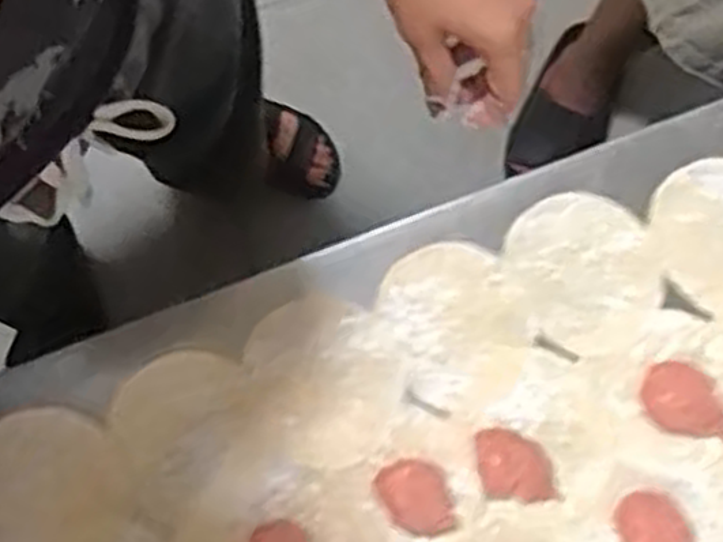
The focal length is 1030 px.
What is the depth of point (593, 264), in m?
0.54
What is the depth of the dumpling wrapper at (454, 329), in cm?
53.9
